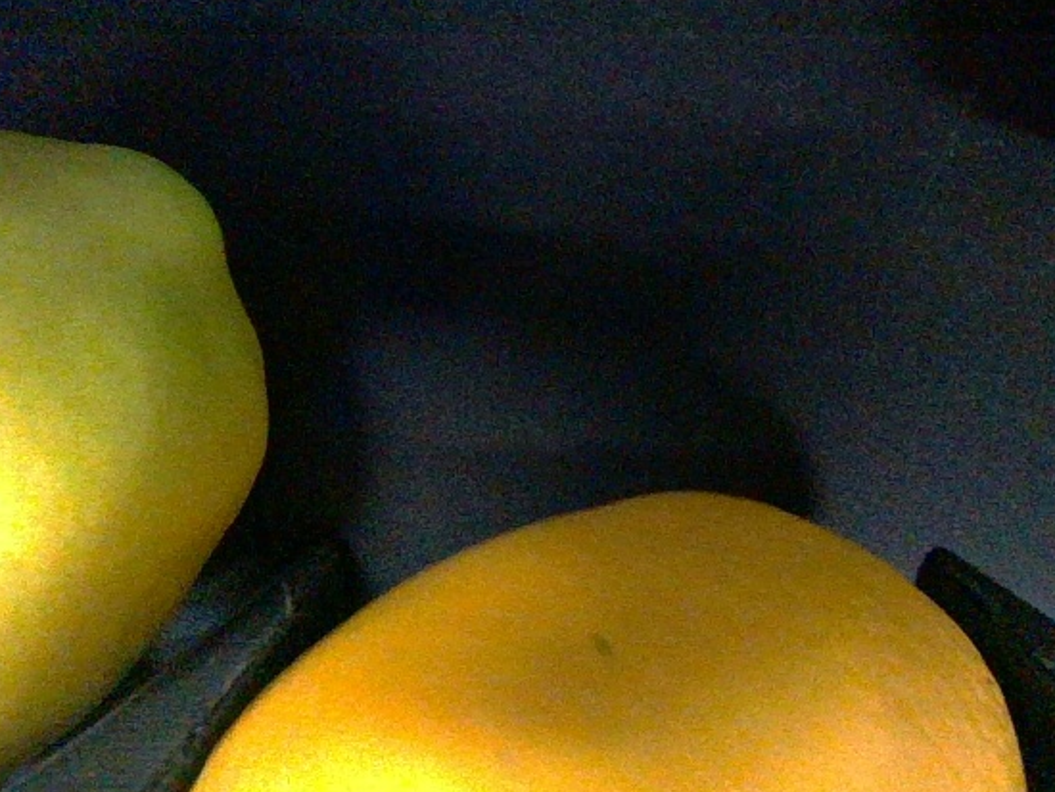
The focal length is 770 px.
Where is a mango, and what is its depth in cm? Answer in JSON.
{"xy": [605, 698], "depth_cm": 5.8}
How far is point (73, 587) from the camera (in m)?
0.071
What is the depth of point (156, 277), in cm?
8.0
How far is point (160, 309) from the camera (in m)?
0.078
